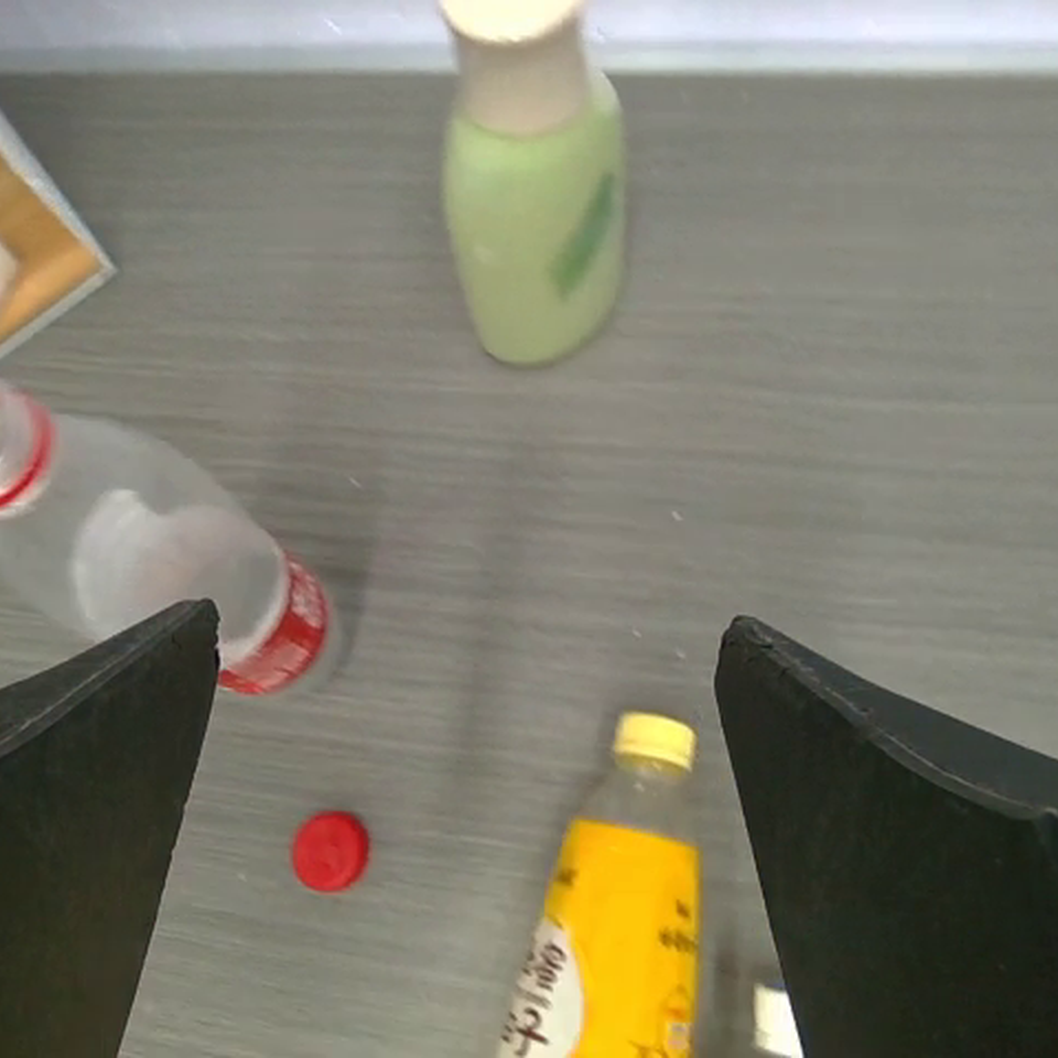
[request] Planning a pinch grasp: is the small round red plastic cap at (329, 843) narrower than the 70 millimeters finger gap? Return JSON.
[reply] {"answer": true}
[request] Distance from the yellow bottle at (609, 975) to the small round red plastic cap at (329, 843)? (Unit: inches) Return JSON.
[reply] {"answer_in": 5.0}
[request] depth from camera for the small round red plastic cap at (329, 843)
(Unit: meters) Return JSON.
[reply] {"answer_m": 0.354}
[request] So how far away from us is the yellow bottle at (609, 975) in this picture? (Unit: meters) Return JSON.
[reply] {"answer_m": 0.283}
